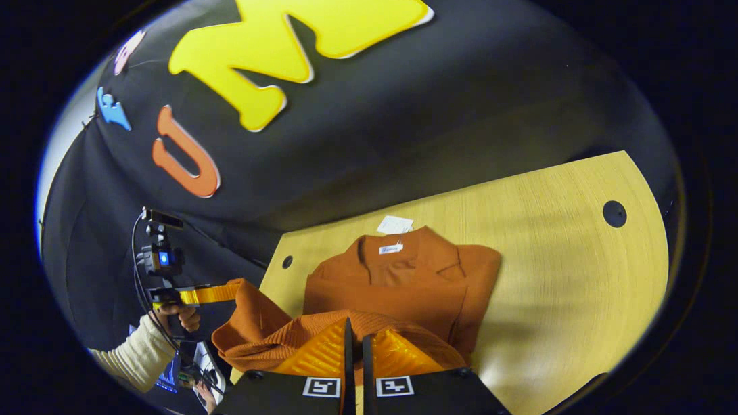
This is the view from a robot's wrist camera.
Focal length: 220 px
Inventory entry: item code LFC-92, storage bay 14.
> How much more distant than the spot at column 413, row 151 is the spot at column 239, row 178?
The spot at column 239, row 178 is farther from the camera than the spot at column 413, row 151 by 10.5 centimeters.
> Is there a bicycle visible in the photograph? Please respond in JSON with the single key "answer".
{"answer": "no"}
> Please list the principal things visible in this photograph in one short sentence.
The photograph shows an orange garment on a wooden table, gripper jaws with printed square markers, a person's hand holding a device, and colourful letters on a dark backdrop.
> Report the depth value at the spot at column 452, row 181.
From the lens, the spot at column 452, row 181 is about 38.0 centimeters away.
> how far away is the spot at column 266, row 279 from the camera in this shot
Seen from the camera, the spot at column 266, row 279 lies at a depth of 70.6 centimeters.
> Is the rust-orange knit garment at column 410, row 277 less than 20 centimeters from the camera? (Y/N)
N.
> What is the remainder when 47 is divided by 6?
The remainder is 5.
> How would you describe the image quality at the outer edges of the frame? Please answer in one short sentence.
The outer edges are dark because the wide-angle view is surrounded by a black, rounded border.
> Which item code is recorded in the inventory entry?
LFC-92
